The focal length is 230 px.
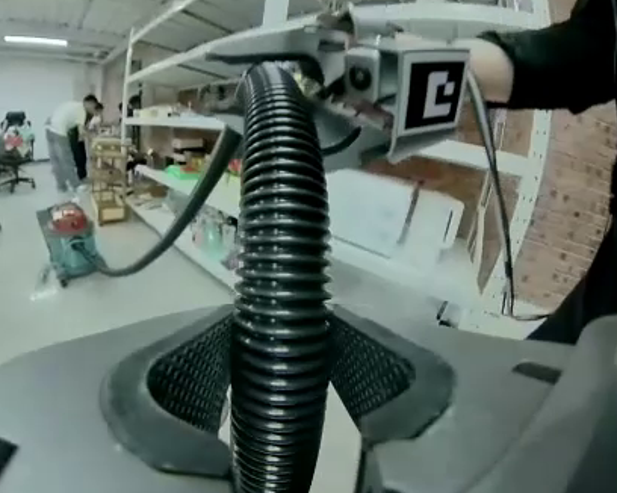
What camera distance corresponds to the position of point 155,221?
173.7 centimetres

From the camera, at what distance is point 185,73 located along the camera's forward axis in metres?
1.353

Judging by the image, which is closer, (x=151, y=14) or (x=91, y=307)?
(x=91, y=307)

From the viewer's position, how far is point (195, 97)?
1.907 metres

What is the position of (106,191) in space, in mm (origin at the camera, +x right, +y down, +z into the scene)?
(-2406, -549, 2083)

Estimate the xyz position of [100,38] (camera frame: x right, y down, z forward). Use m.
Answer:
(-4.139, -3.946, 2.233)

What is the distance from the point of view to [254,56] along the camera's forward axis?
120 millimetres

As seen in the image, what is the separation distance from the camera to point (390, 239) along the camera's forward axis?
80.3 cm

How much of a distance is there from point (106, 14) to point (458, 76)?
515.5cm

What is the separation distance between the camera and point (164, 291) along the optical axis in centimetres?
129.9

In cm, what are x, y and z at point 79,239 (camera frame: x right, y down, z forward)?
(-137.4, 3.7, 101.7)

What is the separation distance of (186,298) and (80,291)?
0.686 m

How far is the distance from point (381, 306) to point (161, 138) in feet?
10.333

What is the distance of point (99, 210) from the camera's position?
5.454 feet

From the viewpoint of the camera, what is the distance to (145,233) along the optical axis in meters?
1.826

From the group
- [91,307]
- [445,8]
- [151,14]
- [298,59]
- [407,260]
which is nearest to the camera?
[298,59]

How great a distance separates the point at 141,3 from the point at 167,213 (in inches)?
124.58

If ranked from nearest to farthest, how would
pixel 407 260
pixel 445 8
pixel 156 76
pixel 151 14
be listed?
pixel 445 8, pixel 407 260, pixel 156 76, pixel 151 14

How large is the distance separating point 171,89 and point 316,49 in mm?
3137

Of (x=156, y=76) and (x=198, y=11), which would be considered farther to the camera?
(x=156, y=76)

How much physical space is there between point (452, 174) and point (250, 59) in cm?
134.4

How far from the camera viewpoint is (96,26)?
189.8 cm

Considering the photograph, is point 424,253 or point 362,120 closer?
point 362,120
